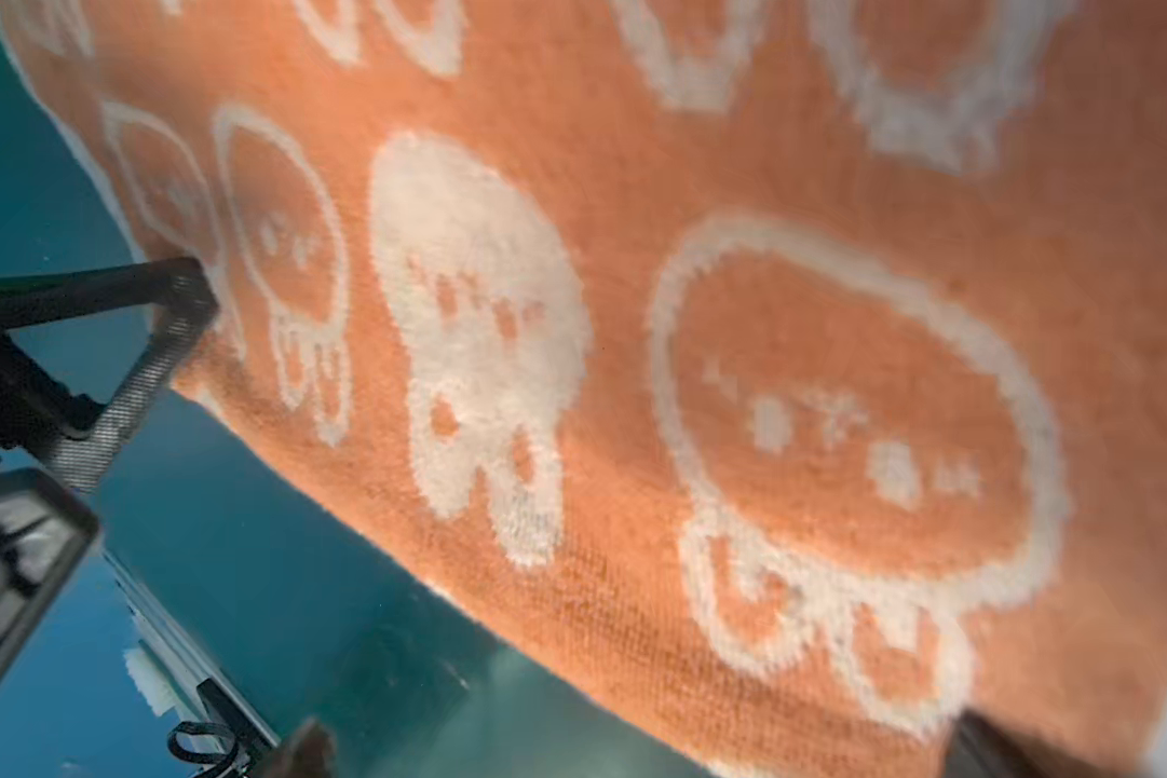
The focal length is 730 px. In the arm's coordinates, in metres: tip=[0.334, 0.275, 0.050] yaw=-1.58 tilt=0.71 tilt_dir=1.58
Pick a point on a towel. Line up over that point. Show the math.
Towel: pixel (813, 259)
Spot straight below the gripper: (729, 631)
Offset right in the picture ≈ 0.006 m
Offset up in the picture ≈ 0.059 m
Picture right, in the arm's axes = (cos(yaw), sin(yaw)) = (cos(-1.58), sin(-1.58)) = (-0.009, -1.000)
Picture up, in the arm's axes = (-sin(yaw), cos(yaw)) = (1.000, -0.009)
Move = offset right * picture right + offset up * picture up = 0.006 * (-0.009, -1.000) + 0.059 * (1.000, -0.009) = (0.059, -0.007) m
Goal = tip + move = (0.334, 0.275) + (0.059, -0.007) = (0.393, 0.268) m
Distance to move = sqrt(0.059^2 + (-0.007)^2) = 0.059 m
Lined up before moving (within 0.02 m)? 0.059 >= 0.02, so no
